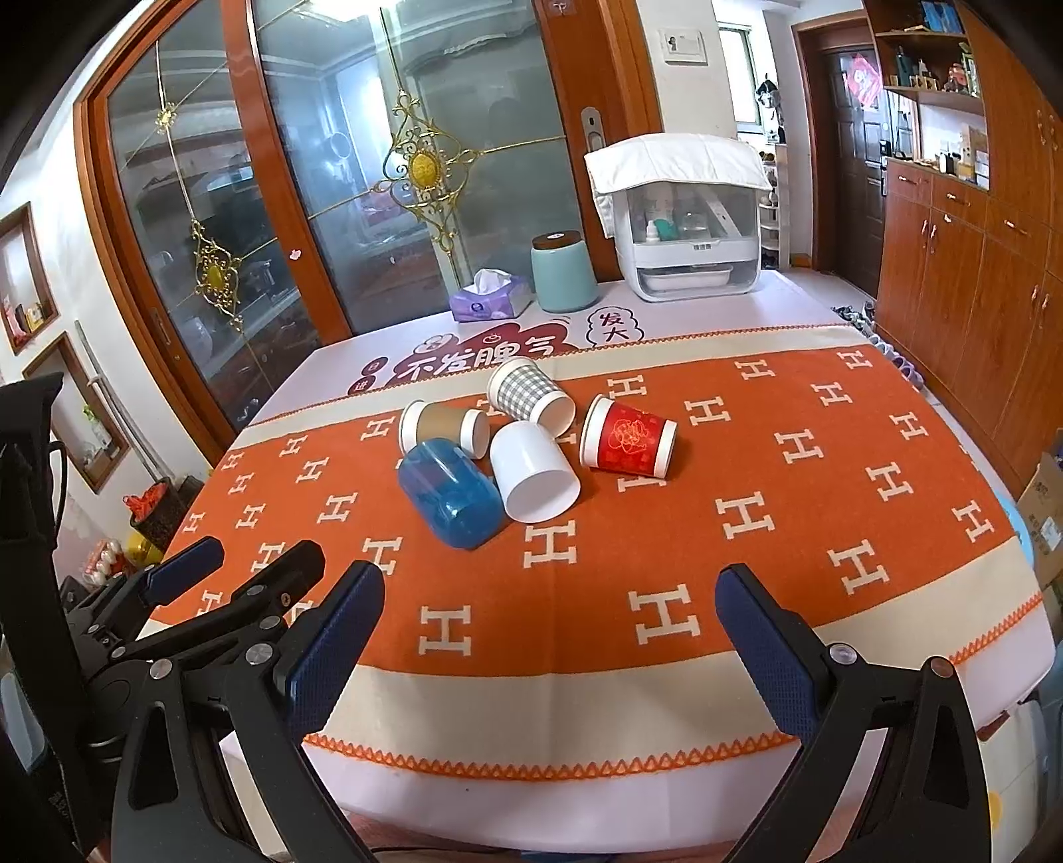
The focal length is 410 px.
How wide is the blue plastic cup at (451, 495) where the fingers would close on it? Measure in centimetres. Around 7.0 centimetres, I'd say.
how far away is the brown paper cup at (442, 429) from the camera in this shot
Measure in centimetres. That's 41.7 centimetres.
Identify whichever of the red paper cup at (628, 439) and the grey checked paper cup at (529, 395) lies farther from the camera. I think the grey checked paper cup.
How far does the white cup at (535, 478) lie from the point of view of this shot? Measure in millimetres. The camera is 338 millimetres from the white cup at (535, 478).
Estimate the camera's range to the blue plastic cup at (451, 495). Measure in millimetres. Depth: 347 millimetres.
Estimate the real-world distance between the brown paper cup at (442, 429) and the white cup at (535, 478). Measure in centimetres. 13.6 centimetres
